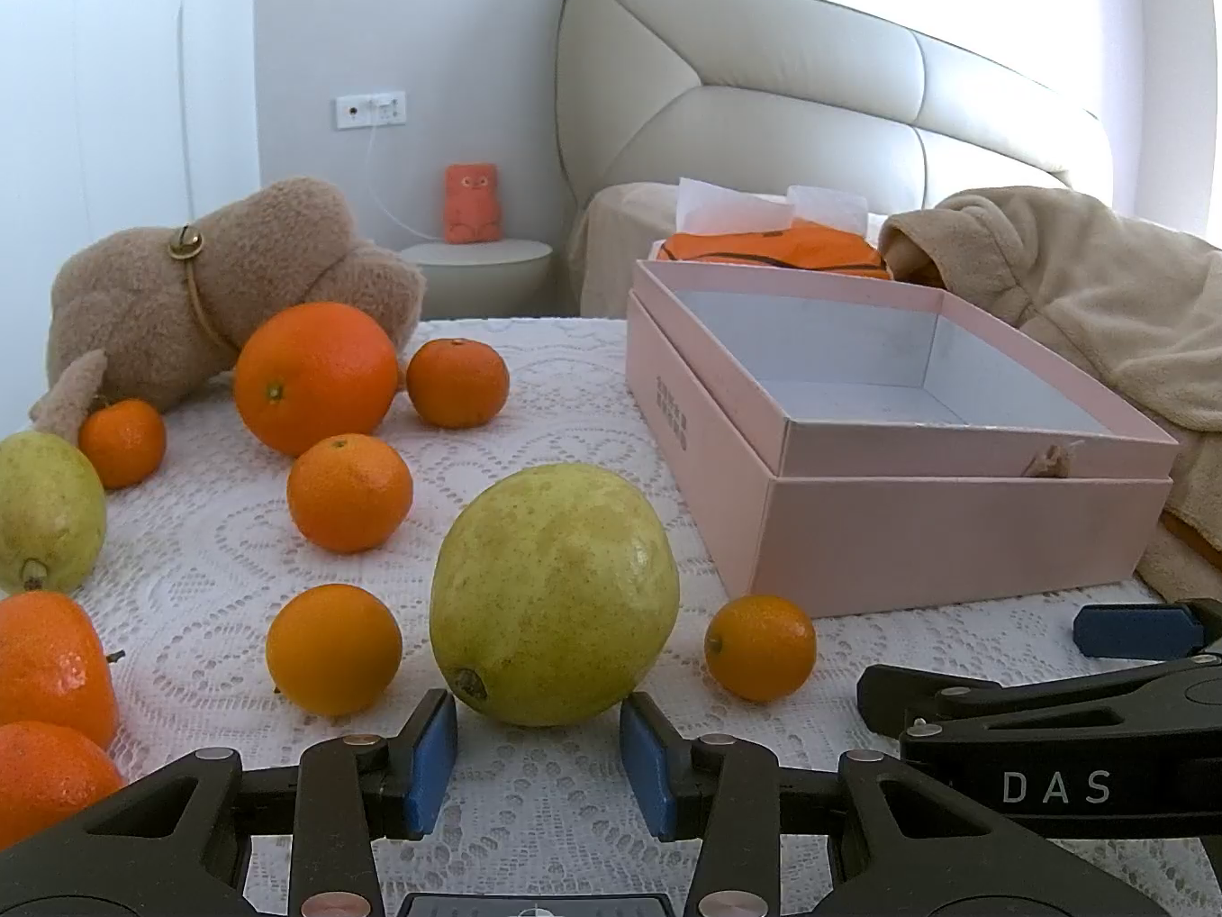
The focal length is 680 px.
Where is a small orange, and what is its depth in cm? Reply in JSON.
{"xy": [759, 649], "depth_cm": 16.1}
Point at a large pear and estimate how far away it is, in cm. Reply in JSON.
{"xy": [552, 593], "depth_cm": 13.8}
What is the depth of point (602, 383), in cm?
35.3
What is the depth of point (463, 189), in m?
1.412
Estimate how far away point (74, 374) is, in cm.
25.6
